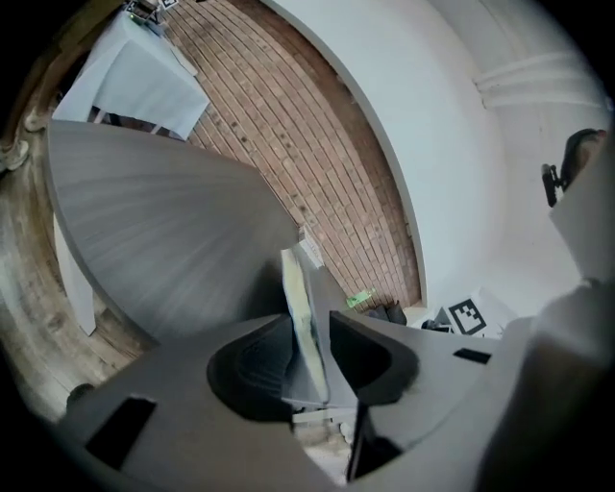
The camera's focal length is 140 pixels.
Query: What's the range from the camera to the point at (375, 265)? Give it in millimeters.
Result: 1057
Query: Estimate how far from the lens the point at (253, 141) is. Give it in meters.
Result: 0.650
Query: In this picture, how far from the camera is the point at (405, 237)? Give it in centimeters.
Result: 99.6
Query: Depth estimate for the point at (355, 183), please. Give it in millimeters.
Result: 807
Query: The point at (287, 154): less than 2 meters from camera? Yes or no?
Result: Yes
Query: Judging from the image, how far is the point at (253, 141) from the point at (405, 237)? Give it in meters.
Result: 1.191
